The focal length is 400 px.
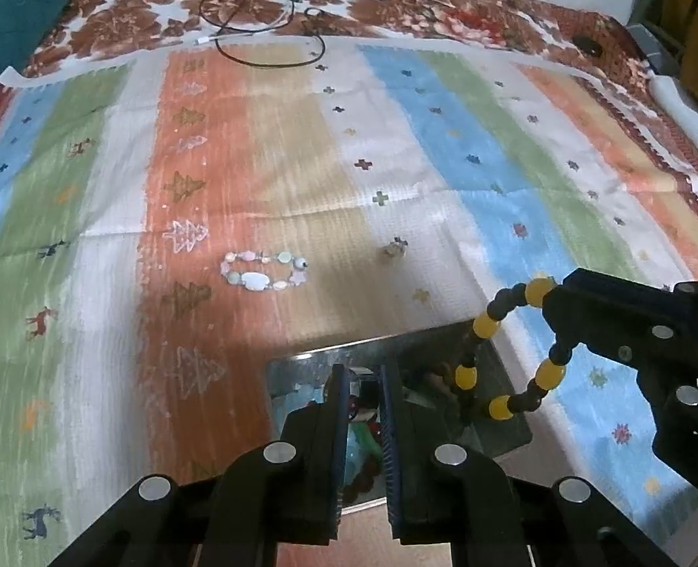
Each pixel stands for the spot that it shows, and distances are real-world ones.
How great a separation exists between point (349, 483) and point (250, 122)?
0.402 metres

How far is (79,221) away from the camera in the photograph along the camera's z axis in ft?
1.079

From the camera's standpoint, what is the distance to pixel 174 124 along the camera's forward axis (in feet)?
1.399

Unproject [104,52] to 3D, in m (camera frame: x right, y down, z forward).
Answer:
(-0.443, -0.410, 0.536)

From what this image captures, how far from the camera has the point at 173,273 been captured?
31.2cm

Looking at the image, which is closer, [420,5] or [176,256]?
[176,256]

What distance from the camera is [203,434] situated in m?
0.238

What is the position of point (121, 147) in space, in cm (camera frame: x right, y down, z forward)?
(-26.5, -15.6, 39.5)

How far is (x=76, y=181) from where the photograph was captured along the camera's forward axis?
35.9 cm

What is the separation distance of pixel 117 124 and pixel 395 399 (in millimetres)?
497

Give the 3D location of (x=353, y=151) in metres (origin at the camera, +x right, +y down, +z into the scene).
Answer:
(0.005, -0.149, 0.438)

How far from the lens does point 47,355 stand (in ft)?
0.825

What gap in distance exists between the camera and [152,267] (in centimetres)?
31.1

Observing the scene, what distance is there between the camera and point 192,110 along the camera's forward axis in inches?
17.58

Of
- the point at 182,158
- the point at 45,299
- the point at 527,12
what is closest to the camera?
the point at 45,299

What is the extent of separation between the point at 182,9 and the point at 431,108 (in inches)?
21.63

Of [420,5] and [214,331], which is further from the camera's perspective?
[420,5]

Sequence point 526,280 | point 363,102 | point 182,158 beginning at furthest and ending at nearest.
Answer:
point 363,102
point 182,158
point 526,280

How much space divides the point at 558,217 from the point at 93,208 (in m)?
0.511

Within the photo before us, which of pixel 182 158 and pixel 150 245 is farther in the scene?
pixel 182 158

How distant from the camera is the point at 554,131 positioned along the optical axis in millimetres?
560

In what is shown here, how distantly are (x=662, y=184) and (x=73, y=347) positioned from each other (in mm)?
853

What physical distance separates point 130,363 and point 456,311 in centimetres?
26.3
